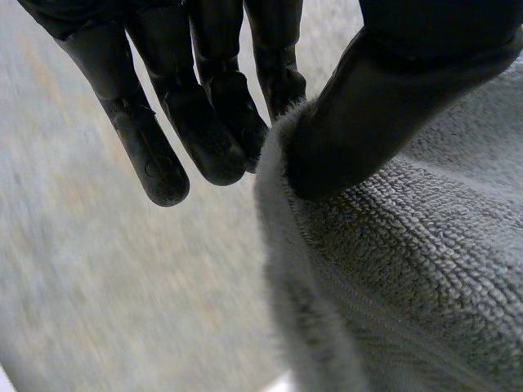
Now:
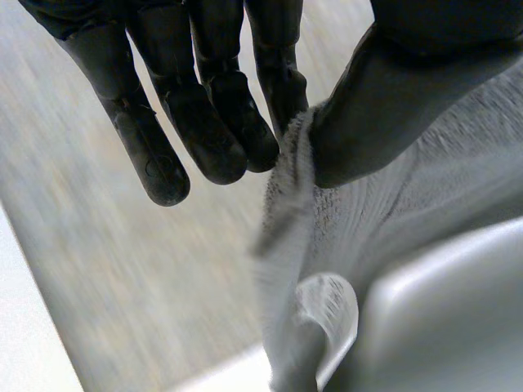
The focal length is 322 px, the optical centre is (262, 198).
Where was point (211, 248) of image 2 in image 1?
[194, 295]
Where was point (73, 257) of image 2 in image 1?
[43, 327]
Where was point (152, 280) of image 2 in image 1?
[134, 339]
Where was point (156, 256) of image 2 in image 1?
[136, 312]
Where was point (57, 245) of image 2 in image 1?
[22, 316]
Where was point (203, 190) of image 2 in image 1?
[179, 235]
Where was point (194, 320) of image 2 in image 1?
[185, 375]
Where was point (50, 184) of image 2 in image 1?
[8, 250]
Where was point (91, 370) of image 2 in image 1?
out of view
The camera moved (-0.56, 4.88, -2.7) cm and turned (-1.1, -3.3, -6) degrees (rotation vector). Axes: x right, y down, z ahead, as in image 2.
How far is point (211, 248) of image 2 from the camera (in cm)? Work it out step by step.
Match in image 1: (194, 295)
Lens distortion: small
With the camera's turn undone = (194, 295) rotated by (1.1, 3.3, 6) degrees = (204, 281)
Shift in y = 281 − 248 = 33 px
Pixels from centre = 281 − 198 = 83 px
Depth = (focal length × move down − pixels from centre × move ahead) / shift = (322 × 4.88 − 83 × (-2.7)) / 33 = (1571.36 − (-224.1)) / 33 = 1795.46 / 33 = 54.4 cm
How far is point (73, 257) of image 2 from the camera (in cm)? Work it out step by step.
Match in image 1: (43, 327)
Lens distortion: small
With the camera's turn undone = (43, 327) rotated by (1.1, 3.3, 6) degrees = (59, 294)
Shift in y = 294 − 257 = 37 px
Pixels from centre = 294 − 198 = 96 px
Depth = (focal length × move down − pixels from centre × move ahead) / shift = (322 × 4.88 − 96 × (-2.7)) / 37 = (1571.36 − (-259.2)) / 37 = 1830.56 / 37 = 49.5 cm
